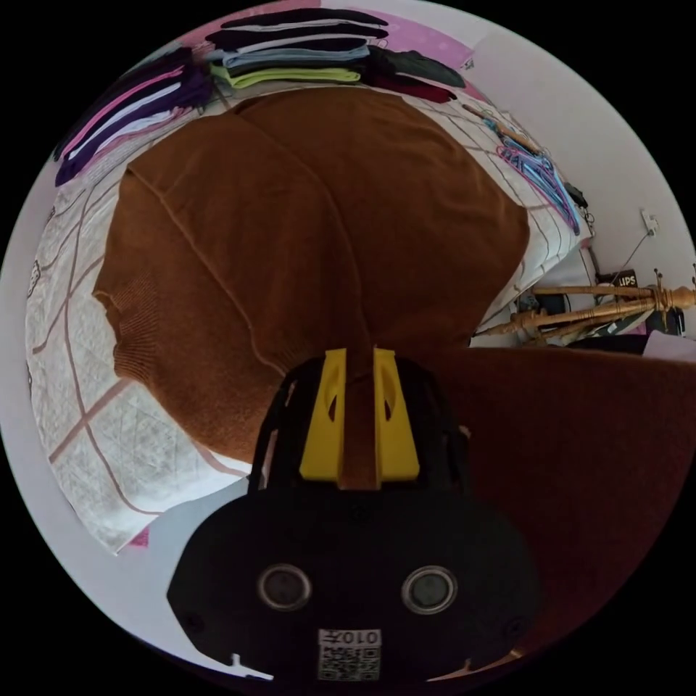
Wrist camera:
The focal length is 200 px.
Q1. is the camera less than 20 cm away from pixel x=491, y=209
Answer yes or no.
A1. no

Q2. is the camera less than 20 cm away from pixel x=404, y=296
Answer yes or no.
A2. no

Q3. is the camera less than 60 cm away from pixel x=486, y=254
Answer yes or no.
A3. yes

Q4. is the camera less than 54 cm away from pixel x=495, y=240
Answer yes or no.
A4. yes

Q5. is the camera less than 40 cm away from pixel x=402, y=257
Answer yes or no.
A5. yes

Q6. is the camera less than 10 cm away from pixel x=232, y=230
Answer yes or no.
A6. no

